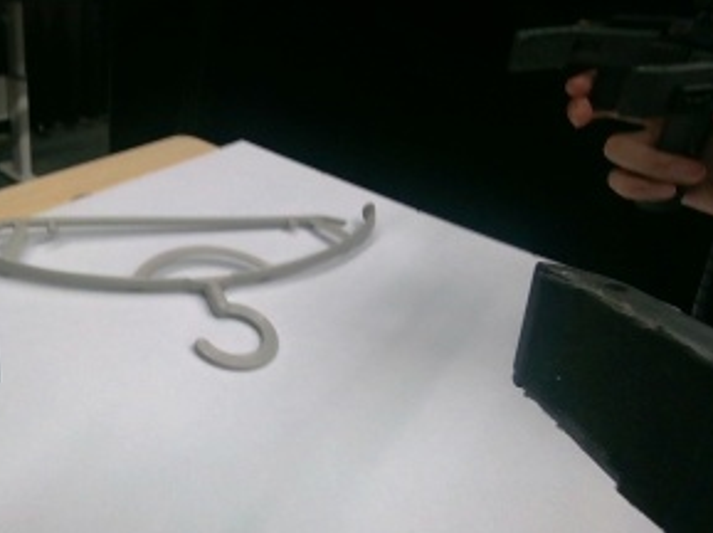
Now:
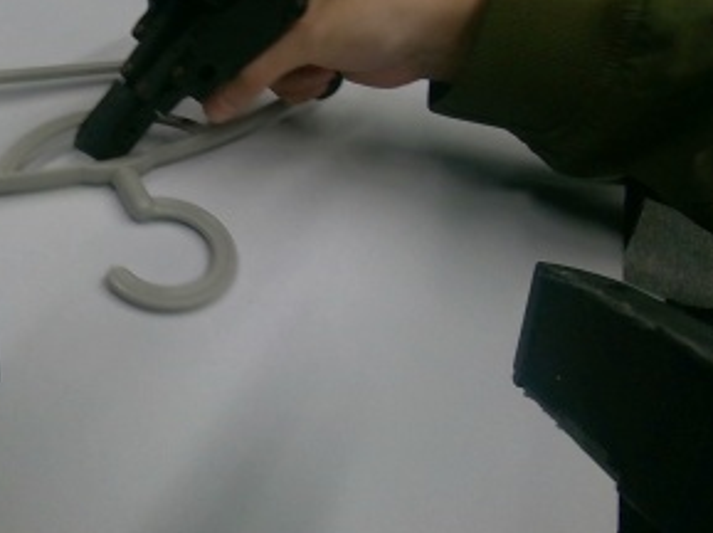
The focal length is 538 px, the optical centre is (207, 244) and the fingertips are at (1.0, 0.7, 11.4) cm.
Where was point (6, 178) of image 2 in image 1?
[139, 280]
